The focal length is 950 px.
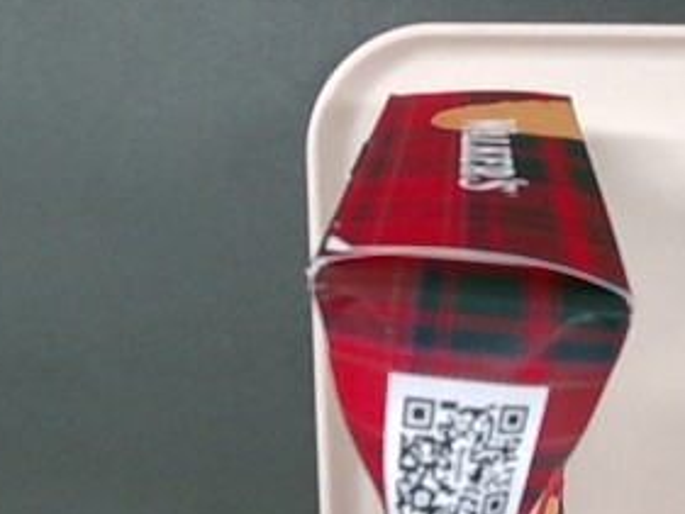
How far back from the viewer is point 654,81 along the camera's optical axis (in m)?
0.25

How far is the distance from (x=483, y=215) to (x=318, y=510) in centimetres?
18.8

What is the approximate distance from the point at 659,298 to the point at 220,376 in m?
0.13

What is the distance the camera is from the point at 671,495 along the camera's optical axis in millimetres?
273

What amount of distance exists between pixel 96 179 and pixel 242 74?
52 mm

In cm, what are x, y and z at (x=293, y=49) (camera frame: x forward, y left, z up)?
(26.8, 1.3, 5.8)

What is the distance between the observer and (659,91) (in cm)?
25.1

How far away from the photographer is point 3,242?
293mm

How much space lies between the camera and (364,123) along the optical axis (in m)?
0.27

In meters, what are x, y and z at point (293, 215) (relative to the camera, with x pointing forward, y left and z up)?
(0.278, 0.013, 0.012)

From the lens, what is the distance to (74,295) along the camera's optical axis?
293mm

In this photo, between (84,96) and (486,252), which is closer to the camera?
(486,252)

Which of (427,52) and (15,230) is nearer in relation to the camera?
(427,52)

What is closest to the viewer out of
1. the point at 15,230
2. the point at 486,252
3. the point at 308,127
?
the point at 486,252

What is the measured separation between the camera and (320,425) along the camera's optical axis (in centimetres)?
28.1

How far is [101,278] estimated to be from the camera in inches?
11.44

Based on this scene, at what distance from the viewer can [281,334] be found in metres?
0.28

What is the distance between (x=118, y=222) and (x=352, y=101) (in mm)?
77

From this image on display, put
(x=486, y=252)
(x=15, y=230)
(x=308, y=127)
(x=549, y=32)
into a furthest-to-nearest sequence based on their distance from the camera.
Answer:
1. (x=15, y=230)
2. (x=308, y=127)
3. (x=549, y=32)
4. (x=486, y=252)

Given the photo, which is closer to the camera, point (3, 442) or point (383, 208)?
point (383, 208)

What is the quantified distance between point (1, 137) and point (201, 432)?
10.2 cm

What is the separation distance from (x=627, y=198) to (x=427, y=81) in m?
0.07

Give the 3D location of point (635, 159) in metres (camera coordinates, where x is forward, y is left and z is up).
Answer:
(0.256, -0.082, 0.027)
